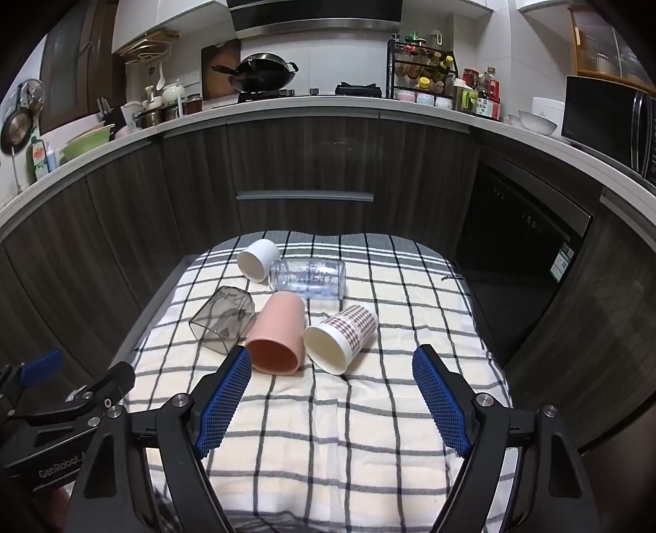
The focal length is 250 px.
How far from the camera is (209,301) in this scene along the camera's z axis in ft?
1.16

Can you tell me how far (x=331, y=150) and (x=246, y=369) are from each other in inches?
36.73

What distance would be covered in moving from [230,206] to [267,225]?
198 mm

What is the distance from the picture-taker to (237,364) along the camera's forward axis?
9.6 cm

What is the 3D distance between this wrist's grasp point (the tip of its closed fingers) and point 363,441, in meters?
0.19

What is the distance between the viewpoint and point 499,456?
46mm

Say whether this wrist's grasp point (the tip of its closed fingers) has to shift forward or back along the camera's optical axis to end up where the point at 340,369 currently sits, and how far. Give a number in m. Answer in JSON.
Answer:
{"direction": "forward", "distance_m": 0.182}

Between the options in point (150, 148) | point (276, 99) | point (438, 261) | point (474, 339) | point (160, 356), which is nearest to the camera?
point (160, 356)

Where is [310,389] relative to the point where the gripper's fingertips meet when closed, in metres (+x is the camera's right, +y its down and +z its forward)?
(-0.029, 0.101, 0.174)

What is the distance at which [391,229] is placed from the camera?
1059mm

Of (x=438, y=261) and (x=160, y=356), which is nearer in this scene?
(x=160, y=356)

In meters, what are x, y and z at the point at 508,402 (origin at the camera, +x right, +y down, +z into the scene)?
(0.240, 0.163, 0.252)

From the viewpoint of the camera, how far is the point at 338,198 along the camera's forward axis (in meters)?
0.99

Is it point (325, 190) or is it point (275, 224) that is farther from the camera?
point (275, 224)

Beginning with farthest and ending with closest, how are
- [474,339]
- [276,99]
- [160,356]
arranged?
[276,99]
[474,339]
[160,356]

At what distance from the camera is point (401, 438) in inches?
9.78

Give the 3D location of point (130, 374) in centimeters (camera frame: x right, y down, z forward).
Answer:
(-13.0, 6.0, 11.6)

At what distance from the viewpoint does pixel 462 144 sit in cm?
77.4

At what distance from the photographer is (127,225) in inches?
30.05

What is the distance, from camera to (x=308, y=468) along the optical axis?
22.2 centimetres

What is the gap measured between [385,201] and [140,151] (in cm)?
108.6

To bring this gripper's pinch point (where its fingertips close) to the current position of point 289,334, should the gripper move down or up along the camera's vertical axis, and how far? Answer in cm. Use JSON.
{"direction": "down", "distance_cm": 2.8}

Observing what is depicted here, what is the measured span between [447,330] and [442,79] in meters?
1.26

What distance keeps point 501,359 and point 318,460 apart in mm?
665

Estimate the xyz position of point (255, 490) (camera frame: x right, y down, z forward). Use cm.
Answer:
(-8.3, 22.6, 19.5)

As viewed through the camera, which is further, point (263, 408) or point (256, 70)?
point (256, 70)

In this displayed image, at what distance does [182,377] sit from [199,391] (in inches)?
11.71
